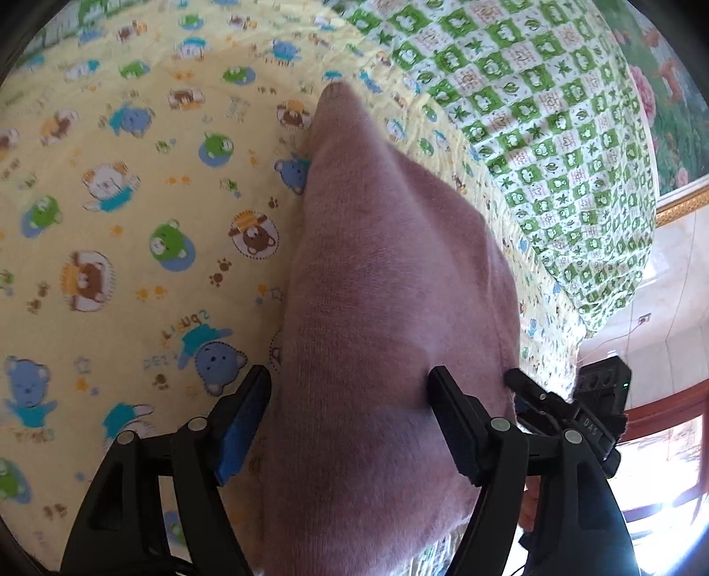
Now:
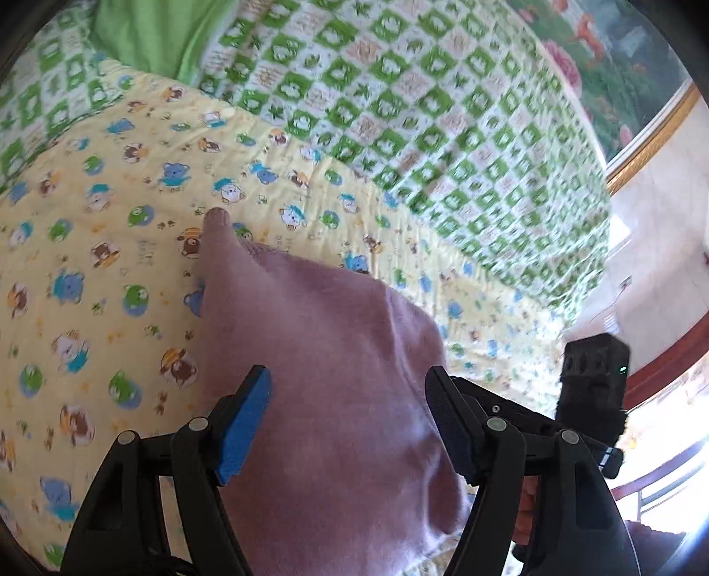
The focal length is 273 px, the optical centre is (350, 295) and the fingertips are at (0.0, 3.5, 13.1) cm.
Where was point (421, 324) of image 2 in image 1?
[503, 270]
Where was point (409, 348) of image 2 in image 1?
[494, 288]
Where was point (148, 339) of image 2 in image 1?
[223, 193]
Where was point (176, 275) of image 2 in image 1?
[269, 139]
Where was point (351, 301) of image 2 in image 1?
[456, 221]
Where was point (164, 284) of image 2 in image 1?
[254, 144]
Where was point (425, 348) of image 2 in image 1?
[504, 294]
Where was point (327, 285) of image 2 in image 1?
[436, 196]
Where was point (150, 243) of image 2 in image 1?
[245, 102]
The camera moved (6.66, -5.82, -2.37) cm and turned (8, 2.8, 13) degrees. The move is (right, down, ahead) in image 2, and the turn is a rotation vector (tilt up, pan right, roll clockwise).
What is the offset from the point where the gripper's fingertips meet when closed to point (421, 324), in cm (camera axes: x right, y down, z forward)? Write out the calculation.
Match in image 1: (503, 270)
Lens distortion: too large to triangulate
Depth by eye: about 30.1 cm
Right of the camera: about 8.0 cm
Down from the camera: about 3.2 cm
From the fingertips = (right, down, depth) - fingertips = (8.0, 3.2, 30.1) - (0.0, 3.5, 13.1) = (8.0, -0.3, 17.0) cm
Between the fingers? no
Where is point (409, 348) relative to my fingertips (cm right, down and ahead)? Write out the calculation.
Match in image 1: (494, 288)
Lens distortion: too large to triangulate
Depth by eye: about 27.4 cm
Right of the camera: about 6.1 cm
Down from the camera: about 5.4 cm
From the fingertips = (right, down, depth) - fingertips = (6.1, 5.4, 27.4) - (0.0, 3.5, 13.1) = (6.1, 1.9, 14.3) cm
Between the fingers? no
